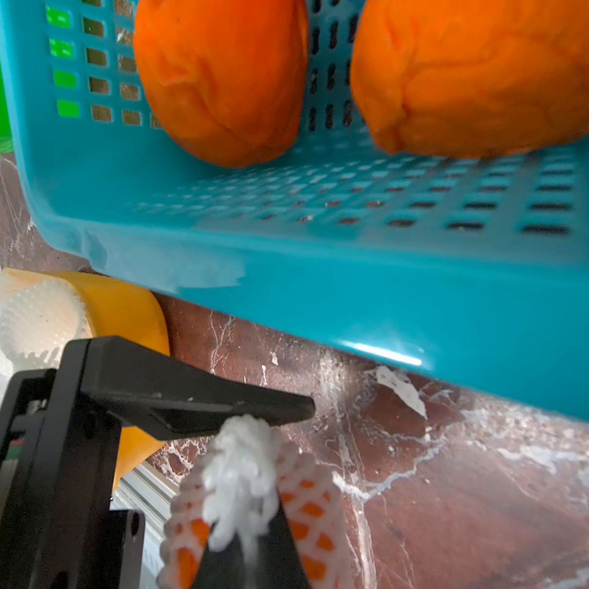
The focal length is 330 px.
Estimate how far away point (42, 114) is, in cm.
13.9
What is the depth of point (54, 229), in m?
0.13
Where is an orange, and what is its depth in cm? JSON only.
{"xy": [220, 52], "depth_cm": 11.1}
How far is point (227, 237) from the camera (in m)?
0.07
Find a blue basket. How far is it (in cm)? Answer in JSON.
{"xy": [530, 277], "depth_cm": 3.9}
